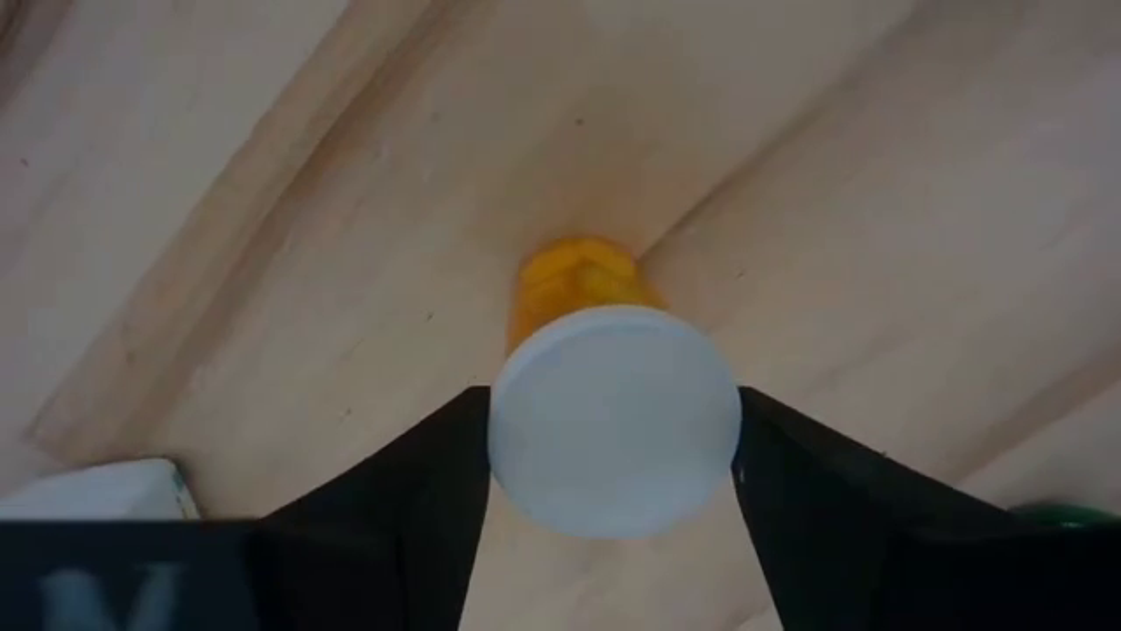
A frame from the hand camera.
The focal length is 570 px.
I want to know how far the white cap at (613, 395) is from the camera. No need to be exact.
4 inches
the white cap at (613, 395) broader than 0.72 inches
yep
